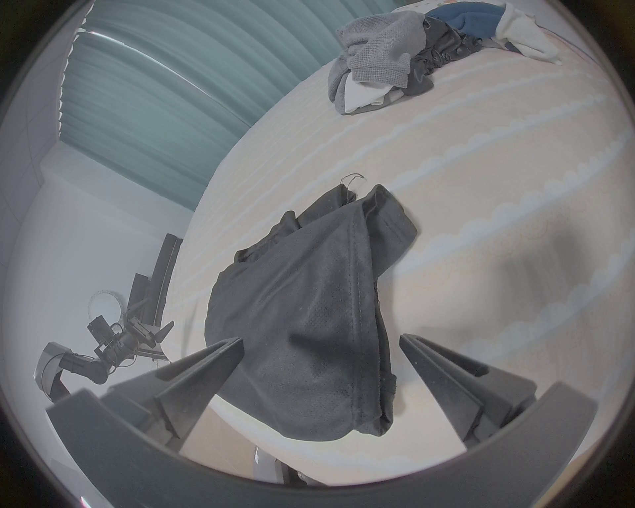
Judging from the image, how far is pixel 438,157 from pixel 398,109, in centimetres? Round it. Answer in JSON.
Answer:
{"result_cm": 12}
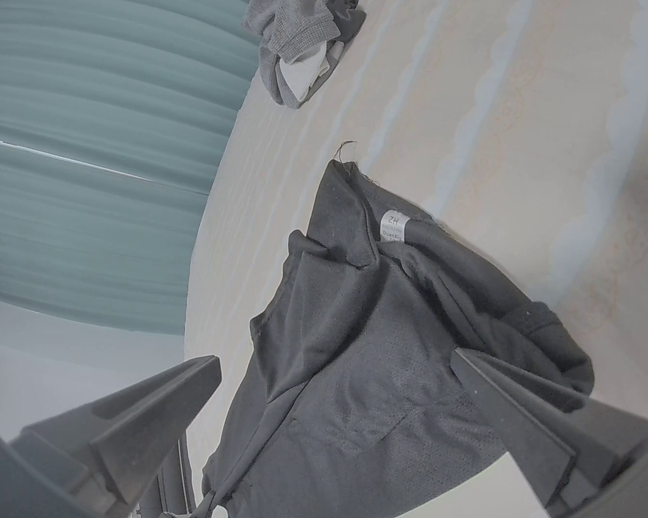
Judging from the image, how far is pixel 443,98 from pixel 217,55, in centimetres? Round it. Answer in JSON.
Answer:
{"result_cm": 153}
